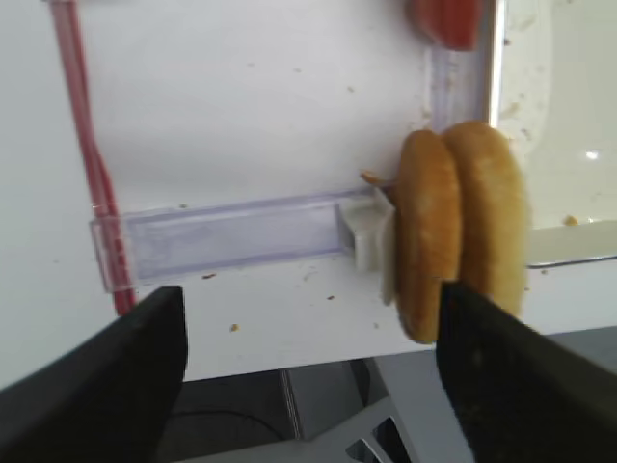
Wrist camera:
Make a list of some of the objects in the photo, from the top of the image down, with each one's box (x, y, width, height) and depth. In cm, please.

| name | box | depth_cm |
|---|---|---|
| clear plastic strip | [432, 0, 73, 132] | 23.0 |
| orange bread roll | [443, 122, 86, 193] | 15.4 |
| orange bread roll | [395, 130, 67, 212] | 16.1 |
| clear plastic strip | [93, 188, 280, 97] | 24.4 |
| white plastic block | [339, 188, 56, 117] | 21.2 |

